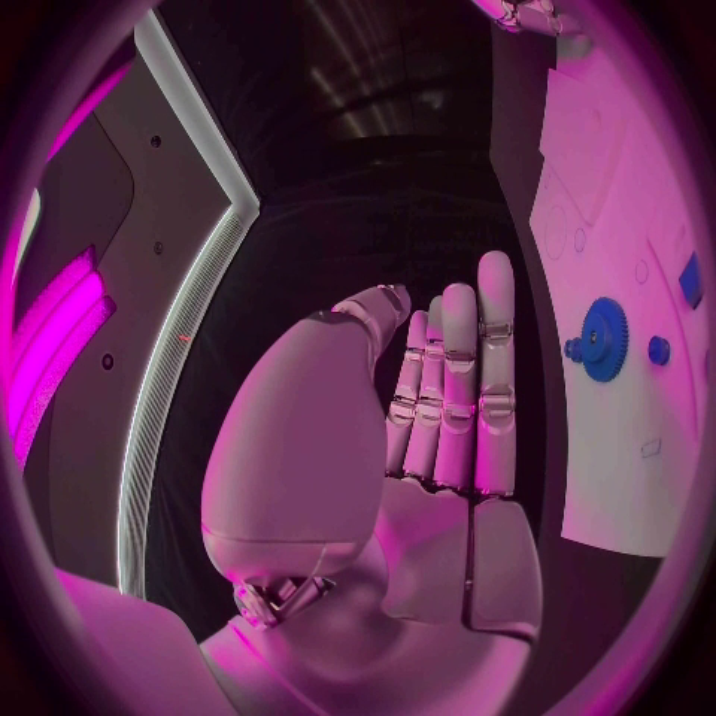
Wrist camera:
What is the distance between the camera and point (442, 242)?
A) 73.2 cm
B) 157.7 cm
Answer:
A)
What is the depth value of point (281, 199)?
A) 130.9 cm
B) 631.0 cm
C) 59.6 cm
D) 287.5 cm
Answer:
A)
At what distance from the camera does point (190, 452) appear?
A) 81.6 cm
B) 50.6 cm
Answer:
A)
